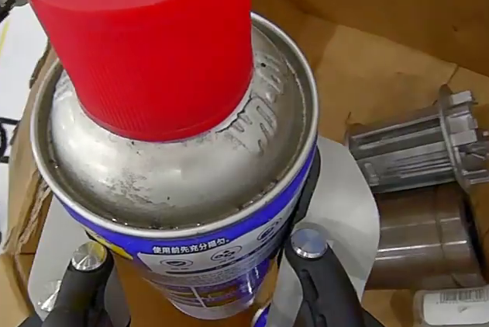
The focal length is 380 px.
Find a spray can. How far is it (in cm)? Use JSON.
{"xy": [174, 117], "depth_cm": 6.6}
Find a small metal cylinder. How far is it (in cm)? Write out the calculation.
Pixel: (429, 240)
Opposite edges: (419, 188), (426, 289)
Size in the image = √((426 - 419)² + (289 - 188)²) = 101 px
Actual size ≈ 5.0 cm
Depth = focal length · actual size / size in the image = 380 · 5.0 / 101 = 18.8 cm
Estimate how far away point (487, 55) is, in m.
0.174
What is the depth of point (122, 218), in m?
0.074
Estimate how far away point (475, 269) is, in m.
0.166
